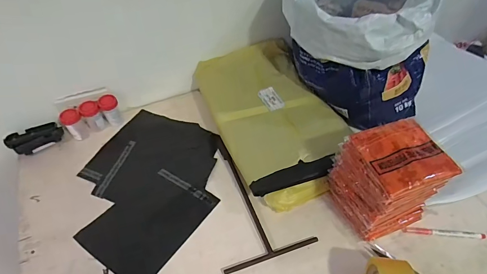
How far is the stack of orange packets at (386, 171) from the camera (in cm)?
56.8
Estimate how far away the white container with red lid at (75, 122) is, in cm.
73.6
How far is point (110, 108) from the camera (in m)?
0.744
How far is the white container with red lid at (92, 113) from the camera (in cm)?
75.7
